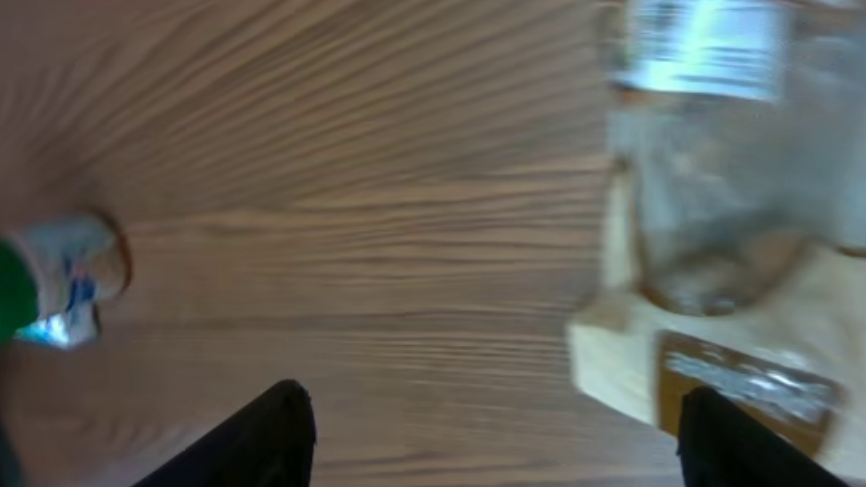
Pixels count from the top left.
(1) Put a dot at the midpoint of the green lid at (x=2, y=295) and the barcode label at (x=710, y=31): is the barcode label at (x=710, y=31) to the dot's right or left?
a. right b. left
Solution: a.
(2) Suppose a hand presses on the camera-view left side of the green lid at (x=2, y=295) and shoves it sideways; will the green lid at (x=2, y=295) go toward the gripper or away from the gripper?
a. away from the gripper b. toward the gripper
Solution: b.
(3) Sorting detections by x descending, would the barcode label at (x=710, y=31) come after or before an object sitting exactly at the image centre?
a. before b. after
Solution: a.
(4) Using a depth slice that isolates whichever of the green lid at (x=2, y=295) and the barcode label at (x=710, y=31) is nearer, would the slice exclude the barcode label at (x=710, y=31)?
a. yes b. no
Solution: b.
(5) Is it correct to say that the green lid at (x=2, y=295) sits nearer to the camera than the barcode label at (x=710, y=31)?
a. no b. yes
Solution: a.
